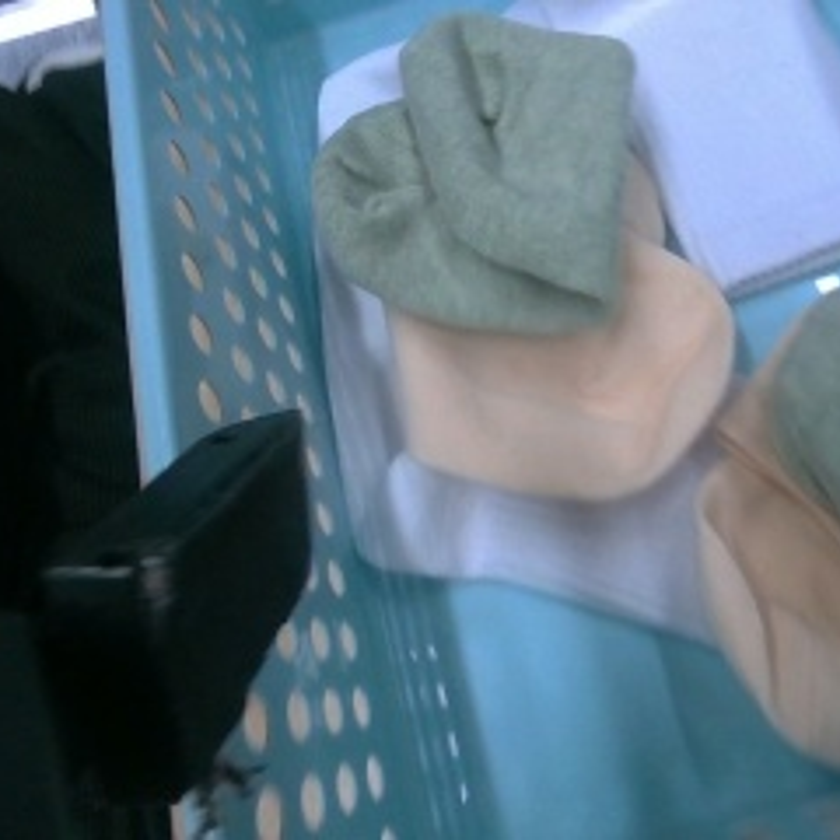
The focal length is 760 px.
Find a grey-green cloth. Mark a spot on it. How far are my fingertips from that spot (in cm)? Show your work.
Where the fingertips would meet: at (594, 463), depth ≈ 11.2 cm
Grey-green cloth: at (470, 173), depth ≈ 18.1 cm
Forward = object depth − fingertip depth = 18.1 − 11.2 = 6.9 cm
Right of the fingertips ≈ -2.4 cm
Down from the fingertips ≈ -6.5 cm
Distance = √(forward² + right² + down²) = √(6.9² + (-2.4)² + (-6.5)²) = 9.8 cm
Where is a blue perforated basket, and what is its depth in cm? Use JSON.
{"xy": [470, 708], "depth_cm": 18.6}
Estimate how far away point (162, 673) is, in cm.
6.5
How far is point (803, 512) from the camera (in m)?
0.180
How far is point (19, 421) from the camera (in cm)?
25.7
